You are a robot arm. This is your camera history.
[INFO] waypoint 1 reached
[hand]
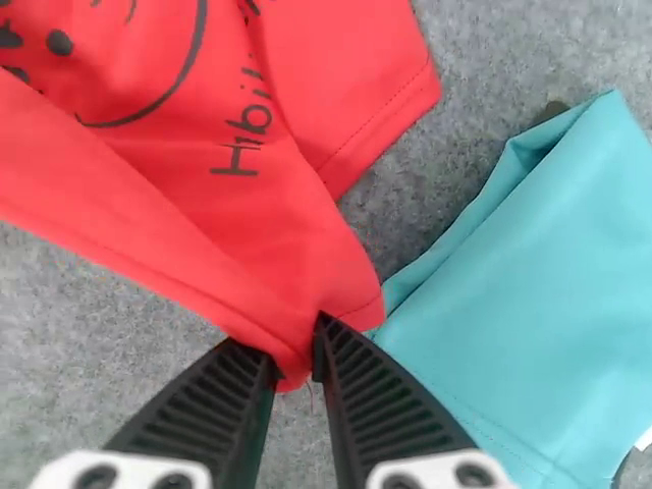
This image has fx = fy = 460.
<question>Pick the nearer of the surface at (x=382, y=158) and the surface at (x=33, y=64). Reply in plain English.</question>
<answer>That's the surface at (x=33, y=64).</answer>
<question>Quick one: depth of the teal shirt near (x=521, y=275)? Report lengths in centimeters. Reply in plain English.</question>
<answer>Estimated at 19.7 cm.</answer>
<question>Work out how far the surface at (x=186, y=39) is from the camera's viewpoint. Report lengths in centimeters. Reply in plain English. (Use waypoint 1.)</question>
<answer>About 17.8 cm.</answer>
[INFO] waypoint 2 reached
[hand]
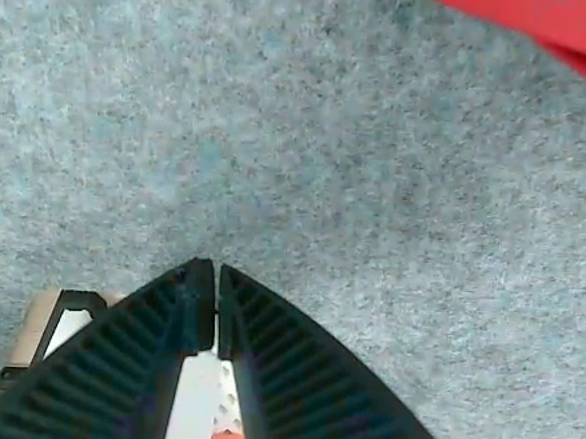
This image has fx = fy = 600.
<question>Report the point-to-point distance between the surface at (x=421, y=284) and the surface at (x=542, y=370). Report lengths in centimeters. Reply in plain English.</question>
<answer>Estimated: 6.6 cm.</answer>
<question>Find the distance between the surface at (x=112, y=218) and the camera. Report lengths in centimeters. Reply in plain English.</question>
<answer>Roughly 21.1 cm.</answer>
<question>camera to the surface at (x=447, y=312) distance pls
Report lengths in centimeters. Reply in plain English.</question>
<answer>Around 23.1 cm.</answer>
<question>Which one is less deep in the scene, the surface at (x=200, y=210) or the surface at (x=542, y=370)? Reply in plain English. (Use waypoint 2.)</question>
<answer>I'd say the surface at (x=200, y=210).</answer>
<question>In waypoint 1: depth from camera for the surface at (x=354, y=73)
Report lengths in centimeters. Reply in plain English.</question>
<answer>Close to 20.7 cm.</answer>
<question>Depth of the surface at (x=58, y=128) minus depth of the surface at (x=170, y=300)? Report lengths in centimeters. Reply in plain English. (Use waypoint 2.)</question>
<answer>About 6.8 cm further away.</answer>
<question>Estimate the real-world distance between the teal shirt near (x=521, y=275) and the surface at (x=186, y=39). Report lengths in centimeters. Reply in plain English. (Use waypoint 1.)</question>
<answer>About 16.6 cm apart.</answer>
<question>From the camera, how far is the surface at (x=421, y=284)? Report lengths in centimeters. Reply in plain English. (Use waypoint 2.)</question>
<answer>Its depth is about 22.4 cm.</answer>
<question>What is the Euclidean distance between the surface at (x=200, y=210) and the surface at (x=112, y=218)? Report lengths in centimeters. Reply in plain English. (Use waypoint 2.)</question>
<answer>approx 3.3 cm</answer>
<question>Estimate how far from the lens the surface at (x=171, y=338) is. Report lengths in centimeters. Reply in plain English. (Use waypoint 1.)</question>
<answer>The surface at (x=171, y=338) sits about 20.8 cm away.</answer>
